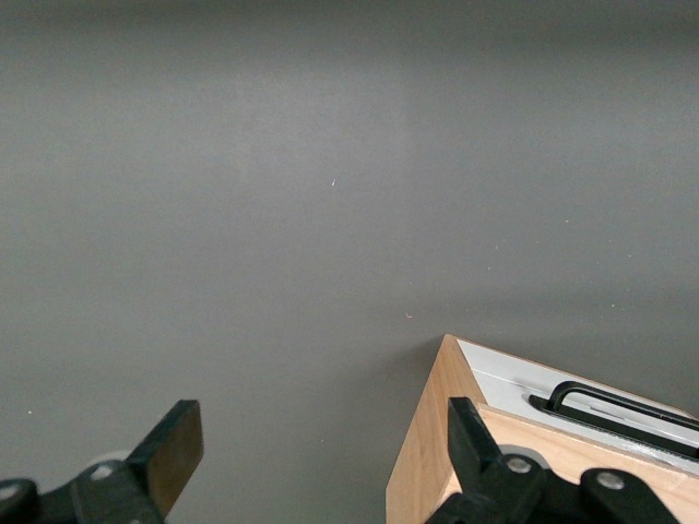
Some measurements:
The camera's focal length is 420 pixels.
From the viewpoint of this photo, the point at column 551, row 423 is 387 mm away.
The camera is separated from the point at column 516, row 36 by 514 mm.
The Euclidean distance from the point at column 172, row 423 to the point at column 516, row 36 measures 566 mm.
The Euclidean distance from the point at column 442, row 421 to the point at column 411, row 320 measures 155 mm.
